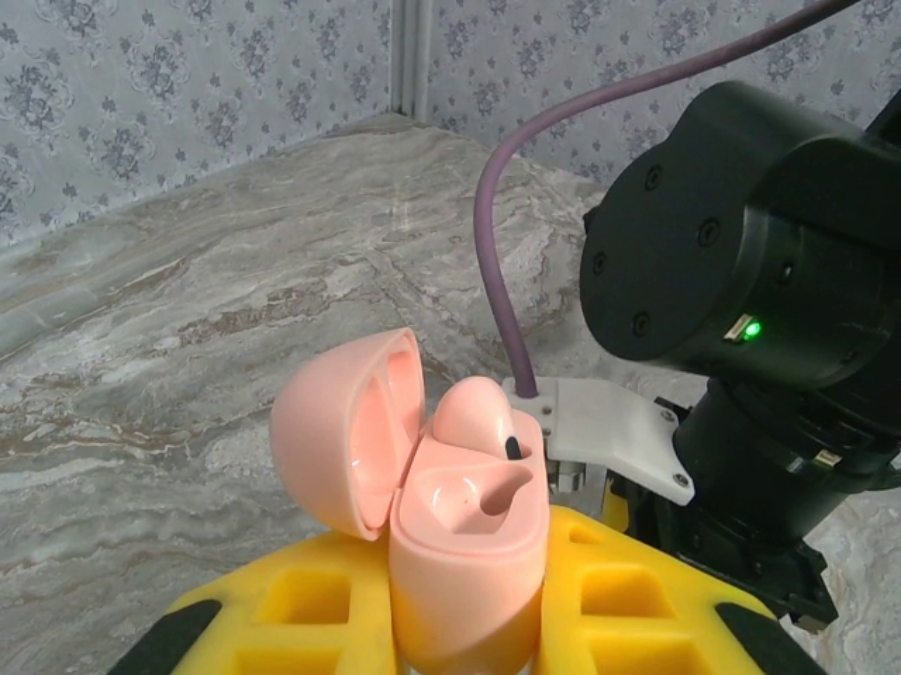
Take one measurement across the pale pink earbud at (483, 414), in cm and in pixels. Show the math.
True size ≈ 1.1 cm
Edges: (440, 404), (512, 422)
Size in pixels = √((512 − 440)² + (422 − 404)²) = 74 px
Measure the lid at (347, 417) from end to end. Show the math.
True size ≈ 2.5 cm
Edges: (310, 513), (380, 334)
Size in pixels = √((380 − 310)² + (513 − 334)²) = 192 px
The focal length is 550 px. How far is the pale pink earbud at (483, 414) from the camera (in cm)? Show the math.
Distance from the camera = focal length × true size / size in pixels = 550 × 1.1 / 74 = 8.2 cm
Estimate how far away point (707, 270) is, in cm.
12.1
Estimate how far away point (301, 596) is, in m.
0.069
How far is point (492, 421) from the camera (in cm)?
7.9
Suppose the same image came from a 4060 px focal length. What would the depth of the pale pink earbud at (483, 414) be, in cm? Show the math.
Distance from the camera = focal length × true size / size in pixels = 4060 × 1.1 / 74 = 60.4 cm
